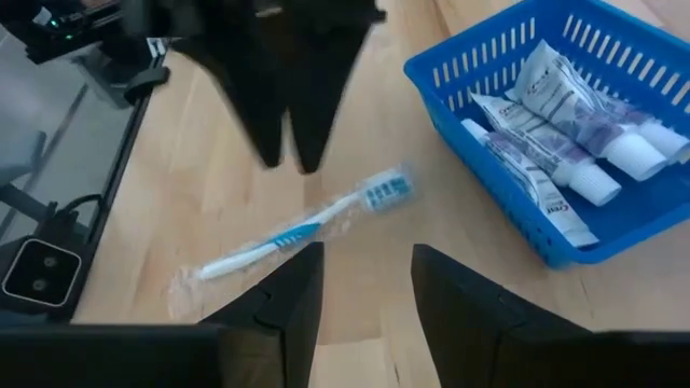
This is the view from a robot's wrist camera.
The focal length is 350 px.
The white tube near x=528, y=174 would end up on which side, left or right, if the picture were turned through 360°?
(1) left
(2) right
2
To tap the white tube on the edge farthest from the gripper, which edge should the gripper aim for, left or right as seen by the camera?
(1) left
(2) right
2
